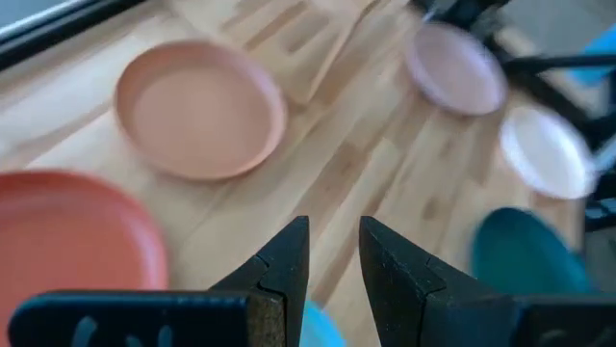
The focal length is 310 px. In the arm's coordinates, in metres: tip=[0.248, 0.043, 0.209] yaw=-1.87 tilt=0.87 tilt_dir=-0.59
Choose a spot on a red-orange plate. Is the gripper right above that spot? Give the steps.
Red-orange plate: at (82, 241)
Going straight down, the gripper lands at: (246, 297)
Offset right in the image ≈ -0.151 m
Offset up in the image ≈ 0.041 m
Image right, in the arm's axes = (cos(yaw), sin(yaw)) = (cos(-1.87), sin(-1.87)) = (-0.295, -0.956)
Image up, in the arm's axes = (-sin(yaw), cos(yaw)) = (0.956, -0.295)
Move = offset right * image right + offset up * image up = -0.151 * (-0.295, -0.956) + 0.041 * (0.956, -0.295) = (0.084, 0.132) m
Target = tip + move = (0.248, 0.043) + (0.084, 0.132) = (0.332, 0.175) m
Distance to move = sqrt(0.084^2 + 0.132^2) = 0.156 m
Lined up (within 0.02 m)? 0.156 >= 0.02, so no
